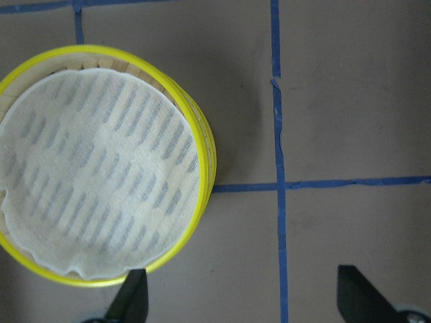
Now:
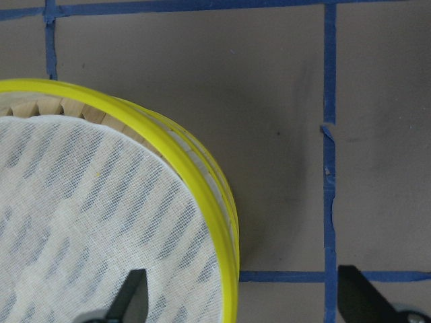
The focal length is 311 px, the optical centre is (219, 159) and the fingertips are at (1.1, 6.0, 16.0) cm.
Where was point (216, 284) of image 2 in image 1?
[198, 172]
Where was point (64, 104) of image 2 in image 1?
[100, 63]
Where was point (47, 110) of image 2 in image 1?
[89, 66]
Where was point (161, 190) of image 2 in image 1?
[162, 115]
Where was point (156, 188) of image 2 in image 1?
[159, 114]
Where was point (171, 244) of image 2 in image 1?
[170, 149]
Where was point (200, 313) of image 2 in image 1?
[189, 191]
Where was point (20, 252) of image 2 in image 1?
[76, 158]
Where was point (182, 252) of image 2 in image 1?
[177, 154]
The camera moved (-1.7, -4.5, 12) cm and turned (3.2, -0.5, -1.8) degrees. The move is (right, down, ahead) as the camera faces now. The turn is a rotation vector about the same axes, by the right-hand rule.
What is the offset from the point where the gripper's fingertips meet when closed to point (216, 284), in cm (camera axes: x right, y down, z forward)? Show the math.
Same point in image 1: (198, 172)
Lens distortion: small
Corrected for the turn = (198, 172) rotated by (-3.2, 0.5, 1.8) degrees = (200, 189)
Parallax in y = 189 - 284 = -95 px
Pixels from centre = 189 - 159 = 30 px
Depth = (focal length * move down - pixels from centre * move ahead) / parallax = (311 * (-4.5) - 30 * 12) / (-95) = (-1399.5 - 360) / (-95) = -1759.5 / (-95) = 18.5 cm
Right of the camera = (x - centre x) * depth / focal length = (216 - 219) * 18.5 / 311 = -0.2 cm
Down from the camera = (y - centre y) * depth / focal length = (284 - 159) * 18.5 / 311 = 7.4 cm
From the fingertips = (right, down, depth) - fingertips = (-0.2, 7.4, 18.5) - (1.1, 6.0, 16.0) = (-1.3, 1.4, 2.5) cm
If I closed now, would that point be between the fingertips? no
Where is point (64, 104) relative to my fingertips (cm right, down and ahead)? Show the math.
Same point in image 1: (100, 63)
Lens distortion: small
Corrected for the turn = (100, 63) rotated by (-3.2, 0.5, 1.8) degrees = (108, 78)
Parallax in x = 108 - 64 = 44 px
Pixels from centre = 108 - 219 = -111 px
Depth = (focal length * move right - pixels from centre * move ahead) / parallax = (311 * (-1.7) - (-111) * 12) / 44 = (-528.7 - (-1332)) / 44 = 803.3 / 44 = 18.3 cm
Right of the camera = (x - centre x) * depth / focal length = (64 - 219) * 18.3 / 311 = -9.1 cm
Down from the camera = (y - centre y) * depth / focal length = (104 - 159) * 18.3 / 311 = -3.2 cm
From the fingertips = (right, down, depth) - fingertips = (-9.1, -3.2, 18.3) - (1.1, 6.0, 16.0) = (-10.2, -9.2, 2.3) cm
If I closed now, would that point be between the fingertips? no
